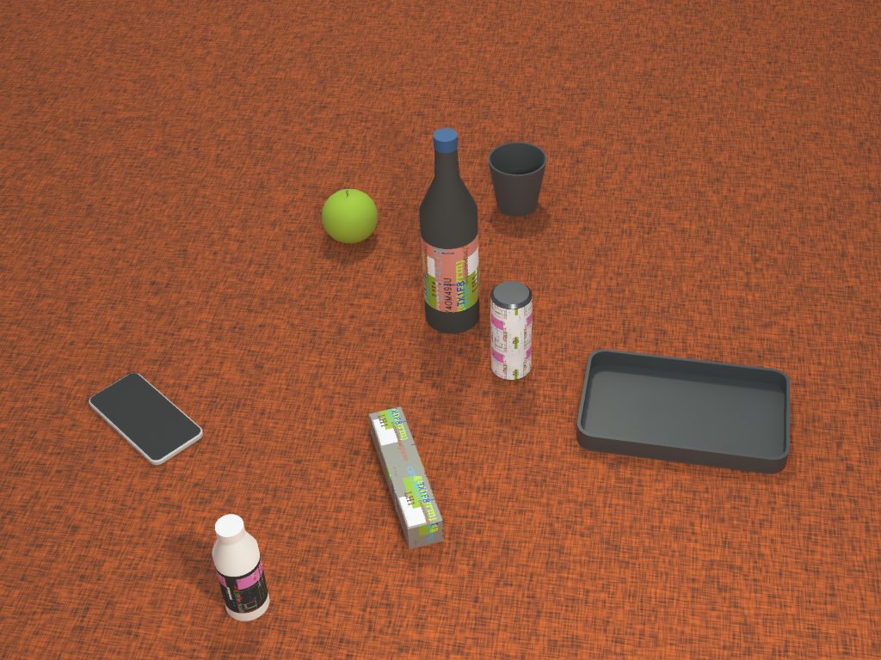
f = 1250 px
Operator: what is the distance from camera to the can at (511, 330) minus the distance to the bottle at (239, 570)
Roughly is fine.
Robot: 26 cm
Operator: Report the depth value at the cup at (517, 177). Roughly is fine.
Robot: 184 cm
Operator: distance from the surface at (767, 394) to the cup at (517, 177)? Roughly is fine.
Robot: 49 cm
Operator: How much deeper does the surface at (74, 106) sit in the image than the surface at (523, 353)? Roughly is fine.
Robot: 57 cm
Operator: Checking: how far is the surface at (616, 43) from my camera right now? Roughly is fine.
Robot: 227 cm
